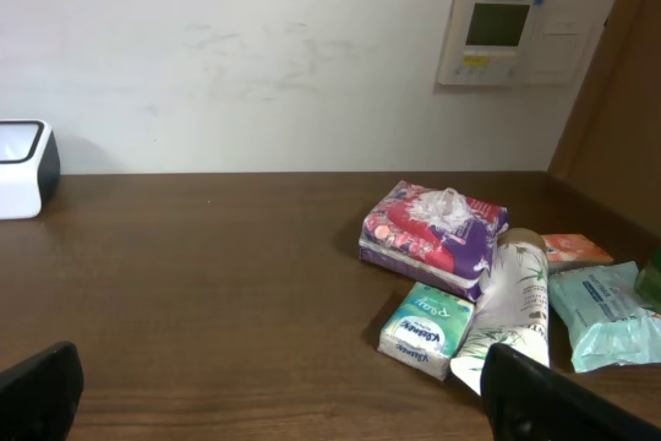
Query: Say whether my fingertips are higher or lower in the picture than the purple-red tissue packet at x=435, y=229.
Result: Lower.
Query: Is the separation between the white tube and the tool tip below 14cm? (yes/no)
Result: No.
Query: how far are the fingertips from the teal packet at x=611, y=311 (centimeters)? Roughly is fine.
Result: 35cm.
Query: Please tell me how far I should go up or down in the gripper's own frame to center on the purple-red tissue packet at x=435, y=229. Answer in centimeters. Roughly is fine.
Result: 10cm down.
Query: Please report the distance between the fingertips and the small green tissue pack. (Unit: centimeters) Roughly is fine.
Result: 26cm.
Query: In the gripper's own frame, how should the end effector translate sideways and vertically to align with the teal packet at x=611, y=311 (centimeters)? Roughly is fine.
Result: 27cm right and 13cm down.
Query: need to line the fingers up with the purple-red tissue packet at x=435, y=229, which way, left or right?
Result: Right.
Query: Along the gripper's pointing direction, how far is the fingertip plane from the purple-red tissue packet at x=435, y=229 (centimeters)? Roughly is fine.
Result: 27cm.
